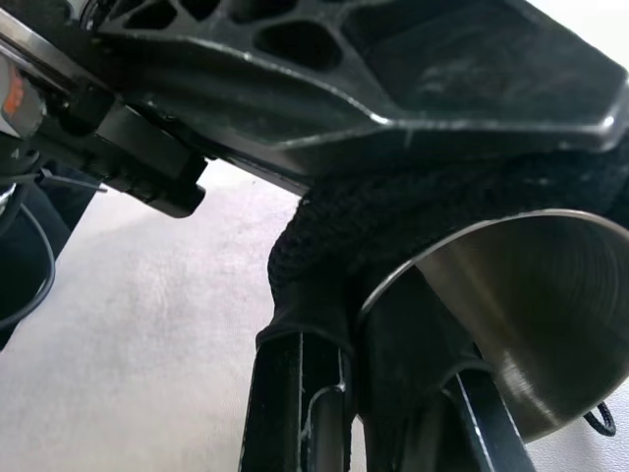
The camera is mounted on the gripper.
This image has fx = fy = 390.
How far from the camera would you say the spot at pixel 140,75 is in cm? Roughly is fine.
7
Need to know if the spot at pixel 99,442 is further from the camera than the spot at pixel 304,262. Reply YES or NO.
YES.
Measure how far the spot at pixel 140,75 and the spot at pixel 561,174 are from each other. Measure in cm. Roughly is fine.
7
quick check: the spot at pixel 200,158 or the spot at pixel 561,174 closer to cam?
spot at pixel 561,174
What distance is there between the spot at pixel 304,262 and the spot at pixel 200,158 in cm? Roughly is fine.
5
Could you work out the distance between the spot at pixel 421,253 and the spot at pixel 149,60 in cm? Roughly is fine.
6
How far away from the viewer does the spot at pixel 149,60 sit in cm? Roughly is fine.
7
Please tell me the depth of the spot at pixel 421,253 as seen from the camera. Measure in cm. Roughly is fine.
6
